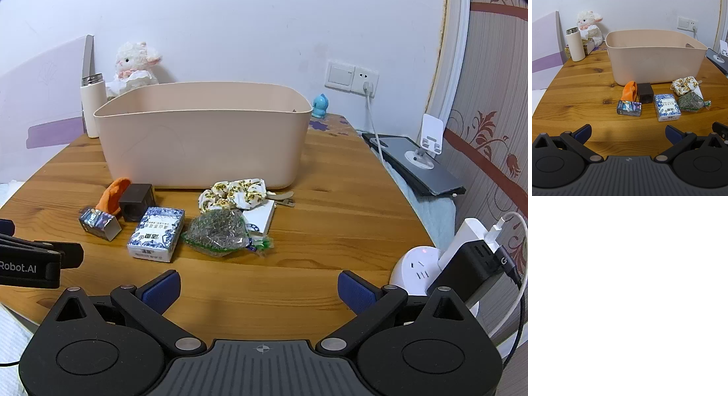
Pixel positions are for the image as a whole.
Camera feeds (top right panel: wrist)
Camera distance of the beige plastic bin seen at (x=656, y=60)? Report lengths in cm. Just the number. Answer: 24.4
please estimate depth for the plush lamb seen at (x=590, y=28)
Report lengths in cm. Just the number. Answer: 47.8
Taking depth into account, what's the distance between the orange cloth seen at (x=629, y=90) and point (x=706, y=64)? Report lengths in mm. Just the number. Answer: 420
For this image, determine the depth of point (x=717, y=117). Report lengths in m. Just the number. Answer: 0.219
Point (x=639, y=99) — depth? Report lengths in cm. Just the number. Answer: 25.1
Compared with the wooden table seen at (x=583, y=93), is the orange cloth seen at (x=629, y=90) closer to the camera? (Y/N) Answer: Y.
